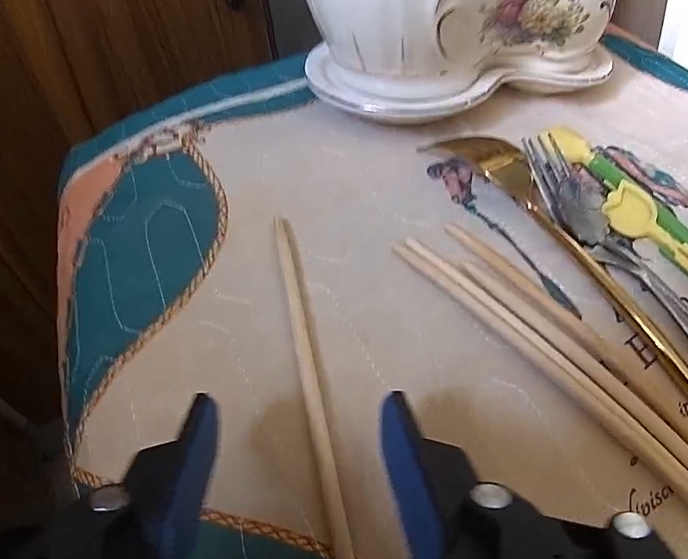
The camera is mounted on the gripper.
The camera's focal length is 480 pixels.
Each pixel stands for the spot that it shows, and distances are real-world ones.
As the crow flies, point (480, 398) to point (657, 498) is 6.9 cm.
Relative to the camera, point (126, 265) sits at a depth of 18.1 cm.
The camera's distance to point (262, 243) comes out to 18.8 cm.
